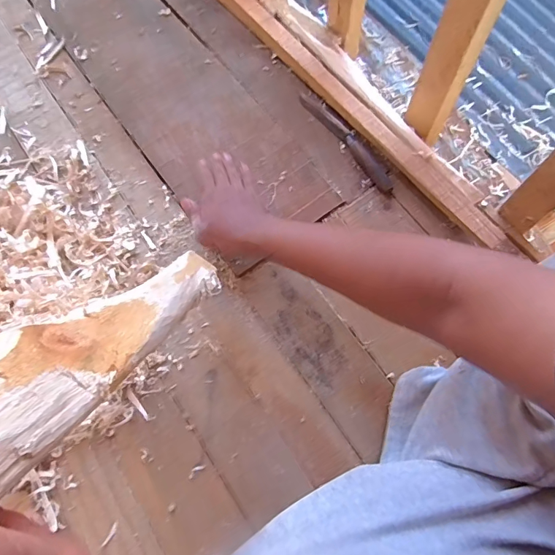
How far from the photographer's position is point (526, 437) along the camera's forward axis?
378 millimetres

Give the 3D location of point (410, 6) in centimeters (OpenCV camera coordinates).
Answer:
(41.9, -85.5, 130.7)

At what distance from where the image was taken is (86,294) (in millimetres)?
535

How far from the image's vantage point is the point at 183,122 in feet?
2.163

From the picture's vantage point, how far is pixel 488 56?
1.302 m

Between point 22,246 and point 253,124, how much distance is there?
14.56 inches

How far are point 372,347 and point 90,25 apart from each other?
0.732 meters

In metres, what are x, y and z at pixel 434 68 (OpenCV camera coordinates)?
(0.203, -0.271, 0.537)

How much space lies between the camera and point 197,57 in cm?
69.4

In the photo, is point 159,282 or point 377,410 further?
point 377,410

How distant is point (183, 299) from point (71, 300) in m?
0.237

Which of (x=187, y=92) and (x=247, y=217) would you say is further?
(x=187, y=92)

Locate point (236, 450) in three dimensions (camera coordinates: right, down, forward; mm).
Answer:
(-49, 208, 508)

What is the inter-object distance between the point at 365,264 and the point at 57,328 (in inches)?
9.77

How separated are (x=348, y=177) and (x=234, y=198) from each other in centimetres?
19.3

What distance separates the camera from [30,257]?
0.554 meters

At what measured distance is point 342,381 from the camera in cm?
53.1

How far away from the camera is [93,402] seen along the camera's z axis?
187mm

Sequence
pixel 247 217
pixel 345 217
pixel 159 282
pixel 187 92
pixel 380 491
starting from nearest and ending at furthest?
pixel 159 282
pixel 380 491
pixel 247 217
pixel 345 217
pixel 187 92

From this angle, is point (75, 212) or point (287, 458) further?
point (75, 212)

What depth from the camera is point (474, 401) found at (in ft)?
1.343

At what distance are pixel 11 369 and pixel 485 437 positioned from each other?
0.399 metres

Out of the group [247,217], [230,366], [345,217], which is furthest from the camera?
[345,217]
